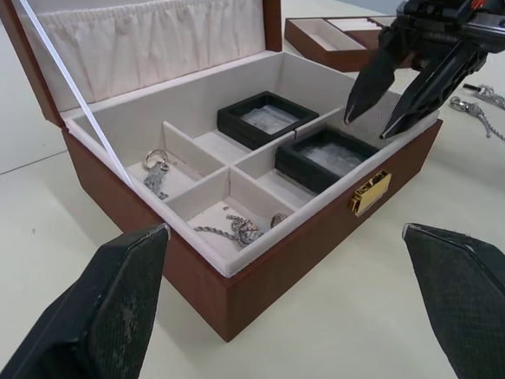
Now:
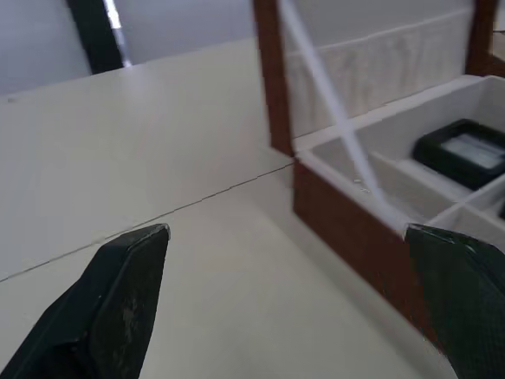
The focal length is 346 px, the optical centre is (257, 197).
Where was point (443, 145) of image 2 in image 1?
[245, 115]
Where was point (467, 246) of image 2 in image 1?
on the gripper
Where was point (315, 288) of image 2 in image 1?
[81, 259]
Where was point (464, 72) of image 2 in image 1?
[265, 48]
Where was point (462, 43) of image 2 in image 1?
[258, 20]
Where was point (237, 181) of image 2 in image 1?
[26, 159]
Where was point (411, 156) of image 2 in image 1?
[216, 127]
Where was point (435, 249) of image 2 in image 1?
on the gripper
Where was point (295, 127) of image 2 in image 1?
[67, 96]
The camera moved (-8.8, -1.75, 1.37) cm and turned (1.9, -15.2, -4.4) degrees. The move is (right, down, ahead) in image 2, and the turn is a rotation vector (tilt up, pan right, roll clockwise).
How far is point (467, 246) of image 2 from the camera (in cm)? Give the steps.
Same point in image 1: it moves with the camera, so can't triangulate
Depth ~ 7.4 cm
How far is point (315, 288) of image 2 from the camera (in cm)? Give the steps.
Same point in image 1: (81, 259)
Lens distortion: small
Without the rotation = (81, 259) rotated by (-1.9, 15.2, 4.4) degrees = (180, 256)
Shift in x = 180 - 315 = -135 px
Pixels from centre = 180 - 257 = -77 px
Depth = (focal length * move right - pixels from centre * move ahead) / shift = (346 * (-8.8) - (-77) * 1.37) / (-135) = (-3044.8 - (-105.49)) / (-135) = -2939.31 / (-135) = 21.8 cm
